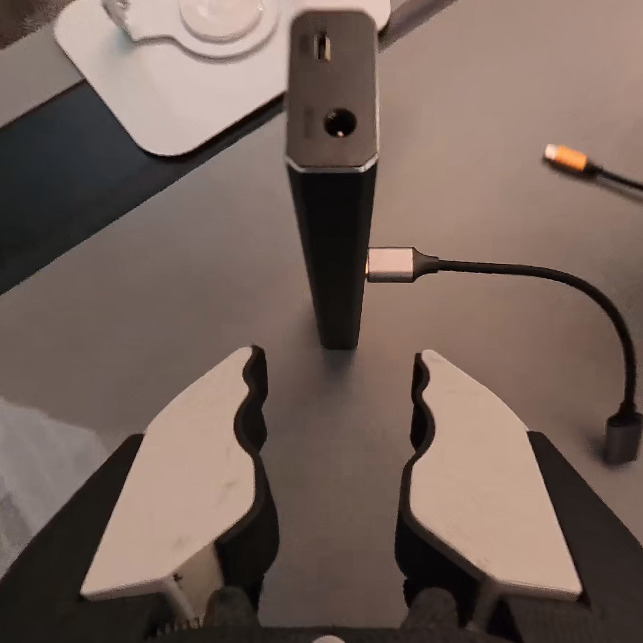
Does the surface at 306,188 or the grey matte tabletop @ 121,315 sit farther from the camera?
grey matte tabletop @ 121,315

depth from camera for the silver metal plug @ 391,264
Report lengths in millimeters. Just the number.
184

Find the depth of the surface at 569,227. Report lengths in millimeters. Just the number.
283

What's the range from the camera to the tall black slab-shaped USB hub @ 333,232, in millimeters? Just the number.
136

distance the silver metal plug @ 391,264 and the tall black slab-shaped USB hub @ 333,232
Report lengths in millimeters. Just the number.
56

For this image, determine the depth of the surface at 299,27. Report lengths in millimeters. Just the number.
123

